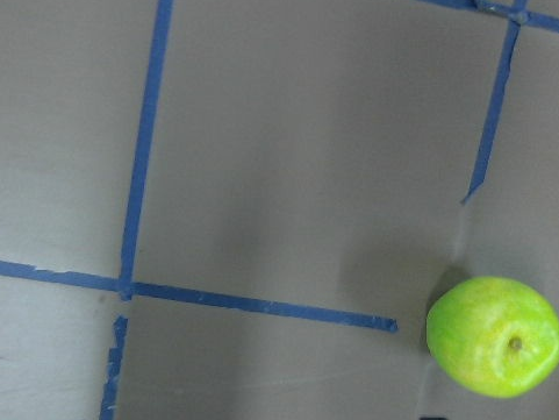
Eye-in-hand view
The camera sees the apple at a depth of 0.347 m.
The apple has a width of 0.079 m.
